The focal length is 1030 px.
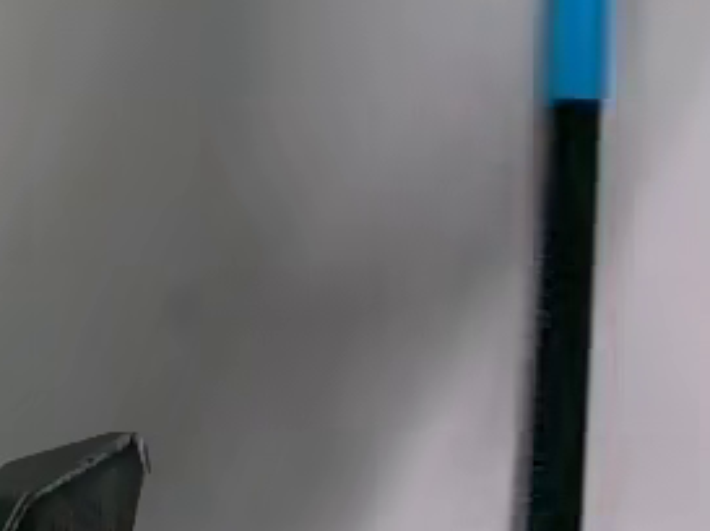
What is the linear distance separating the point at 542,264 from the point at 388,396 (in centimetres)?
3.8

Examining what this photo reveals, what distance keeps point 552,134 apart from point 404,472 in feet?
0.226

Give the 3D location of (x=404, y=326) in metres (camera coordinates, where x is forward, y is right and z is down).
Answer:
(0.185, 0.009, 0.011)

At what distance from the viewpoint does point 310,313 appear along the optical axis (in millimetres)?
183

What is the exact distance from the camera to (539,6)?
0.202 meters

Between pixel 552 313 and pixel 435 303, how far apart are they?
2.2 cm

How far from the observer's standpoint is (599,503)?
0.596ft

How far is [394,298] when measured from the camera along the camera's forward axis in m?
0.186

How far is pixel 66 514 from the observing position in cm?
7.7

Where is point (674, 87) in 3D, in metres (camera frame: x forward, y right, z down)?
(0.202, 0.061, -0.034)

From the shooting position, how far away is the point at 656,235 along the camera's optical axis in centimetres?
19.5

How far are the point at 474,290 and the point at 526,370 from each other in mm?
17

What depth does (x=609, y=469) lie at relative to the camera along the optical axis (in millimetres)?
184

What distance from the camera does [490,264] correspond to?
19.0cm

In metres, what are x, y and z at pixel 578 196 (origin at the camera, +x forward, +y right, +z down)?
(0.194, 0.041, -0.012)

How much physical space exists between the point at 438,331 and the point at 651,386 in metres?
0.041

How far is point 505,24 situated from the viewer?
20.0 centimetres
